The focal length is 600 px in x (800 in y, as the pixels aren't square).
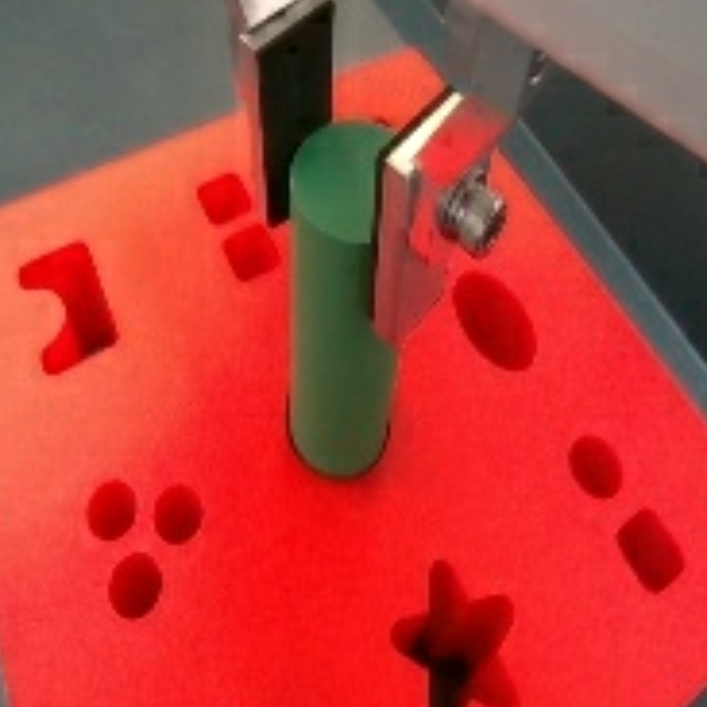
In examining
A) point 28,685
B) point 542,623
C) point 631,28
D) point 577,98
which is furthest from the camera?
point 577,98

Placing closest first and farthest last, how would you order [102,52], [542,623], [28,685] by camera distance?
[28,685] → [542,623] → [102,52]

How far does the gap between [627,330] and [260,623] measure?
0.161 m

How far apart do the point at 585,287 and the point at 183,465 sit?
16.2 centimetres

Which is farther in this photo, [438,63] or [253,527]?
[438,63]

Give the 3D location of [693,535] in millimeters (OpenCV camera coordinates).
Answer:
(110, 44, 201)

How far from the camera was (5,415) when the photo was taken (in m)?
0.189

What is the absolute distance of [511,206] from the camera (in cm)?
25.9

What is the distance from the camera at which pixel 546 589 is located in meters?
0.186

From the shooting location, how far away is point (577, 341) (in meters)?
0.231

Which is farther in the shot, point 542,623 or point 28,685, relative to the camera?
point 542,623

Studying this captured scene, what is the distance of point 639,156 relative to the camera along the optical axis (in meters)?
0.302

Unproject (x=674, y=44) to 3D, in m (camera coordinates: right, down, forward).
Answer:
(0.031, -0.023, 0.060)

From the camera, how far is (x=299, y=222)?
0.450ft

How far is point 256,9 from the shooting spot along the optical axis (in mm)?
123

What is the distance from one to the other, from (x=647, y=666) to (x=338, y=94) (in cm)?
21.1

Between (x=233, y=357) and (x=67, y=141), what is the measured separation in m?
0.181

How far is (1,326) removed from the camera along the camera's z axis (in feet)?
0.668

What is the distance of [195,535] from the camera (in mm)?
198

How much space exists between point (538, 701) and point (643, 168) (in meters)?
0.212

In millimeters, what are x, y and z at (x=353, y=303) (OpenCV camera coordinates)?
(0, -9, 145)

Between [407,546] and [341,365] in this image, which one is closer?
[341,365]

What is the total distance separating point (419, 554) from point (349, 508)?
0.94 inches
